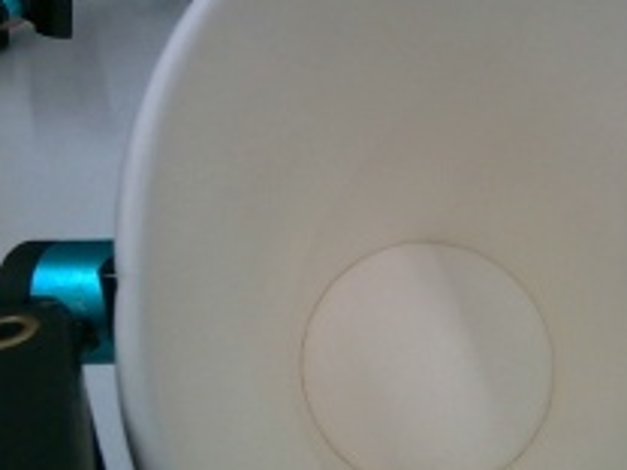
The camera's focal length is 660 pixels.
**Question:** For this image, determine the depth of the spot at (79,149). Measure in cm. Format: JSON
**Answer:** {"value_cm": 33.7}

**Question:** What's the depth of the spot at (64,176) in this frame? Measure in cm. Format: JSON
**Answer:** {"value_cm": 32.4}

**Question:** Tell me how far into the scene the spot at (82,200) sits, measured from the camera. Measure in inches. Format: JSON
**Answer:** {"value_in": 12.2}

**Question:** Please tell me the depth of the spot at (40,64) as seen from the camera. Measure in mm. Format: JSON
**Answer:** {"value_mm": 404}

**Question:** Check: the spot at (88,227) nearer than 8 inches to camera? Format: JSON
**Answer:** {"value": false}

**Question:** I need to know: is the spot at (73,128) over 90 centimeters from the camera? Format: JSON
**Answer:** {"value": false}

